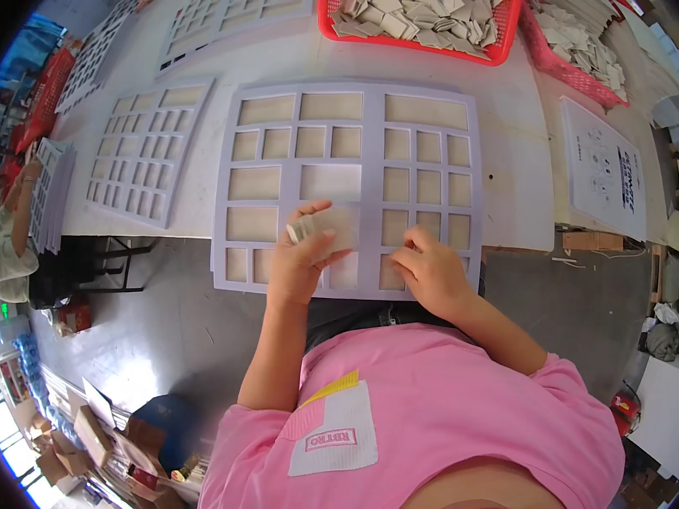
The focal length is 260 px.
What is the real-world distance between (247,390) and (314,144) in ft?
1.22

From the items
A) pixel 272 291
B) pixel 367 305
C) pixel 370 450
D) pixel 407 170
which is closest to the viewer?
pixel 370 450

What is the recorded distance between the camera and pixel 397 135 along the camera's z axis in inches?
14.43

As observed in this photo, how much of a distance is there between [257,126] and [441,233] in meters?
0.34

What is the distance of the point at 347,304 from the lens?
1.437 ft

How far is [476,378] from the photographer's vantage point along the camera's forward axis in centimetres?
21.9

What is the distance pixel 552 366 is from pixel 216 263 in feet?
1.76

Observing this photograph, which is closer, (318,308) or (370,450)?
(370,450)

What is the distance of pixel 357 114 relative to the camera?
0.37m

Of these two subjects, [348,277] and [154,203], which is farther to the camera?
[154,203]

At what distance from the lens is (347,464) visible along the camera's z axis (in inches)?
5.93

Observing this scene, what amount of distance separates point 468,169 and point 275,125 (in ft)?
1.03

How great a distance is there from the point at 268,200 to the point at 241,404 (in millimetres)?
307

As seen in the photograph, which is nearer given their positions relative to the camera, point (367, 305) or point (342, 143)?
point (342, 143)

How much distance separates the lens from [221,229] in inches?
15.51

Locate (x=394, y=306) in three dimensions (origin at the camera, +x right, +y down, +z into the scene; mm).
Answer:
(87, 84, 409)

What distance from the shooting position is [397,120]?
361 mm

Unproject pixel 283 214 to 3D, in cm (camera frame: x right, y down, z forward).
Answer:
(-8.4, -6.0, 38.4)

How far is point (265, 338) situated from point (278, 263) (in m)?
0.10

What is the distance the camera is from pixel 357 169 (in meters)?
0.37

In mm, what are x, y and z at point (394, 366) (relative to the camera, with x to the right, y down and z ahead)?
(58, 120, 257)

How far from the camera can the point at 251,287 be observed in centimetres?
39.8

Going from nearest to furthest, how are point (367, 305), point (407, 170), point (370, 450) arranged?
point (370, 450), point (407, 170), point (367, 305)
